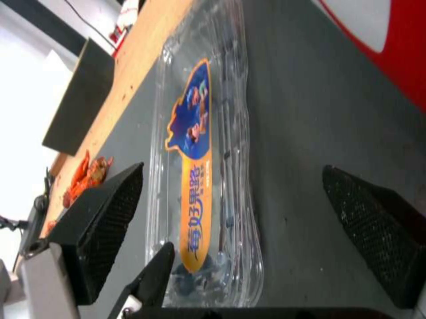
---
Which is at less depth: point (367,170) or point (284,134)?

Point (367,170).

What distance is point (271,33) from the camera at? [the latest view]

7.5 in.

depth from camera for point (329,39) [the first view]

5.9 in.

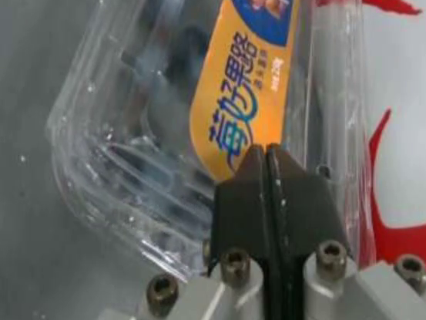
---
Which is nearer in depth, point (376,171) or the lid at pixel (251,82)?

The lid at pixel (251,82).

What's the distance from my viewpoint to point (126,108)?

5.8 in.

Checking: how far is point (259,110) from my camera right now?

6.5 in.

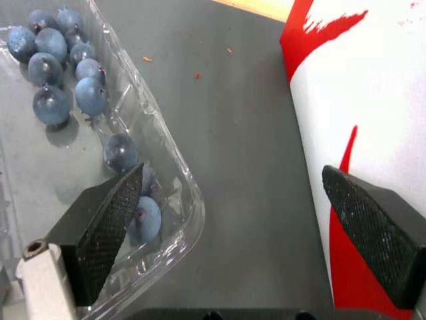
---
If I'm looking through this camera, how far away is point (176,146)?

6.3 in.

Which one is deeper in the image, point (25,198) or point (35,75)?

Point (35,75).

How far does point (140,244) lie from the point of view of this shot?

4.9 in.

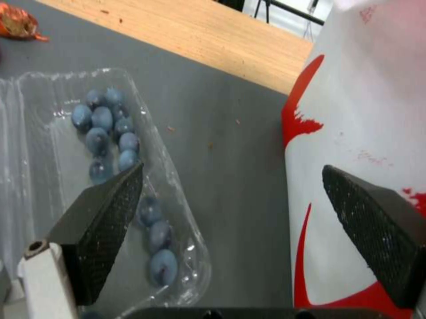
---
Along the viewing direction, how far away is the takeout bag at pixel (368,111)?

5.4 in.

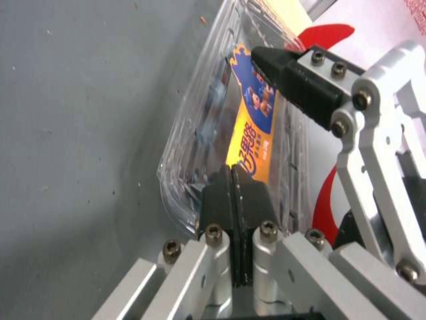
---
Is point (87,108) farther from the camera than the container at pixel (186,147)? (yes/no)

No.

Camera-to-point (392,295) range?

2.5 in.

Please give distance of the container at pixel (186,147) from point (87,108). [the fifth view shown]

2.3 in.

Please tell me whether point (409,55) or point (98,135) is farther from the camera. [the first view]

Point (98,135).

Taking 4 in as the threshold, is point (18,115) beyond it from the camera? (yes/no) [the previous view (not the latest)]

Yes.

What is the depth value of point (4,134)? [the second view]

4.5 in.

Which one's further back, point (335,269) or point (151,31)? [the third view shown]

Point (151,31).

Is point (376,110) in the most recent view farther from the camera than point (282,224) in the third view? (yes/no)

No.

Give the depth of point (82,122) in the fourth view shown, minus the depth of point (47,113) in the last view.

4.2 in.

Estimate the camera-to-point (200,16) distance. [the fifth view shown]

8.0 in.

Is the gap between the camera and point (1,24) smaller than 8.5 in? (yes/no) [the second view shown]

Yes.

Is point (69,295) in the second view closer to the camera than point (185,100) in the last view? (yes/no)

Yes.

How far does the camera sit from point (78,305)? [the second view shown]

4.5 in.

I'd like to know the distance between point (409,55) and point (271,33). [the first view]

5.3 in.

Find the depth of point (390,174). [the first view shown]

4.2 in.

